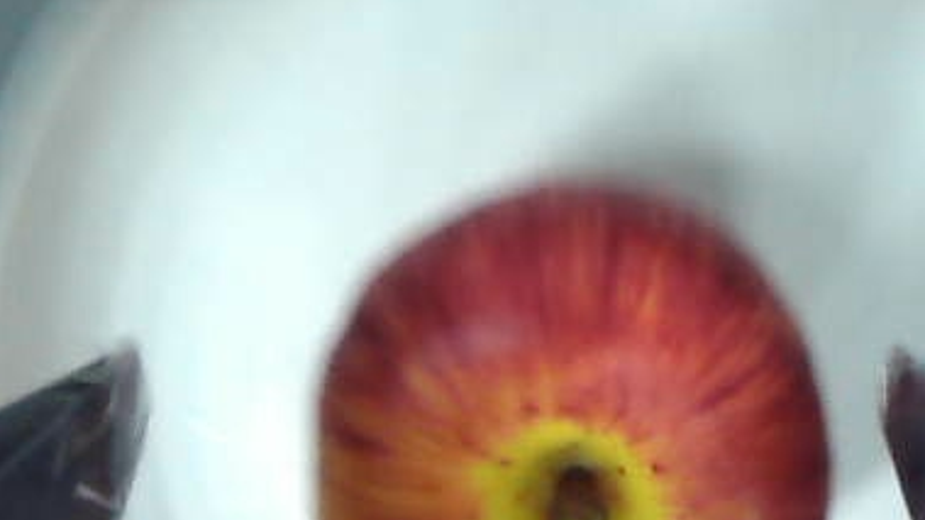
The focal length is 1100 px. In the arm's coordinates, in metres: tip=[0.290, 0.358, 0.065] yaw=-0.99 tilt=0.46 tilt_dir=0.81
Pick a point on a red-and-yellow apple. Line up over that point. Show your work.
Red-and-yellow apple: at (572, 435)
Spot straight below the gripper: (518, 377)
Error right in the image ~ 0.007 m
Error up in the image ~ -0.004 m
Image right, in the arm's axes = (cos(yaw), sin(yaw)) = (cos(-0.99), sin(-0.99)) = (0.549, -0.836)
Image up, in the arm's axes = (-sin(yaw), cos(yaw)) = (0.836, 0.549)
Move = error right * image right + error up * image up = 0.007 * (0.549, -0.836) + (-0.004) * (0.836, 0.549) = (0.000, -0.008) m
Target = tip + move = (0.290, 0.358) + (0.000, -0.008) = (0.290, 0.350) m
Length of the move = sqrt(0.000**2 + (-0.008)**2) = 0.008 m
Already lined up (within 0.02 m)? 0.008 < 0.02, so yes
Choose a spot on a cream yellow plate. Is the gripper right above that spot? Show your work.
Cream yellow plate: at (206, 69)
Spot straight below the gripper: (518, 377)
Error right in the image ~ -0.062 m
Error up in the image ~ 0.047 m
Image right, in the arm's axes = (cos(yaw), sin(yaw)) = (cos(-0.99), sin(-0.99)) = (0.549, -0.836)
Image up, in the arm's axes = (-sin(yaw), cos(yaw)) = (0.836, 0.549)
Move = error right * image right + error up * image up = -0.062 * (0.549, -0.836) + 0.047 * (0.836, 0.549) = (0.005, 0.078) m
Target = tip + move = (0.290, 0.358) + (0.005, 0.078) = (0.295, 0.436) m
Length of the move = sqrt(0.005**2 + 0.078**2) = 0.078 m
Lined up (within 0.02 m)? 0.078 >= 0.02, so no
